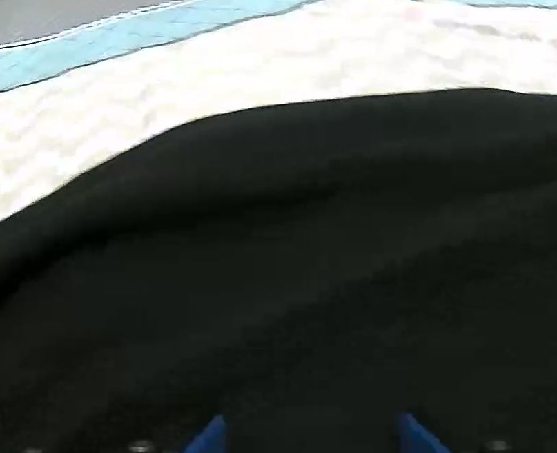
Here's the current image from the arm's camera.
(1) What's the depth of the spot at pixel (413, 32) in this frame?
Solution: 32.4 cm.
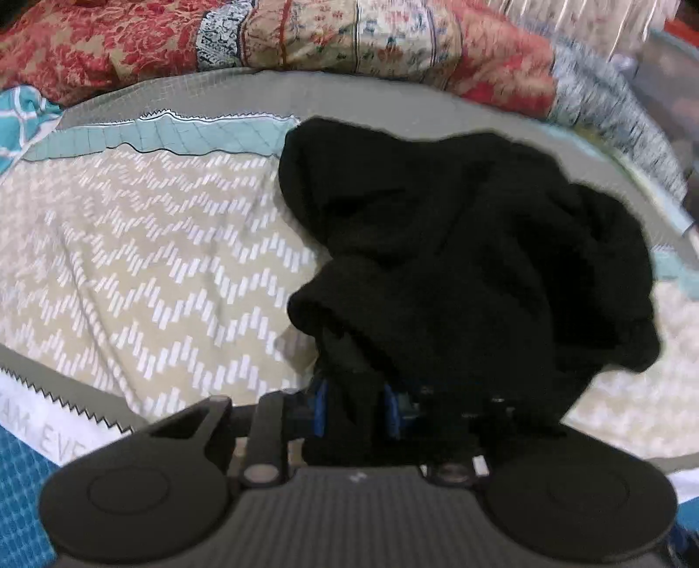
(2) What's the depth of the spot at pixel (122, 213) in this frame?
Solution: 22.1 cm.
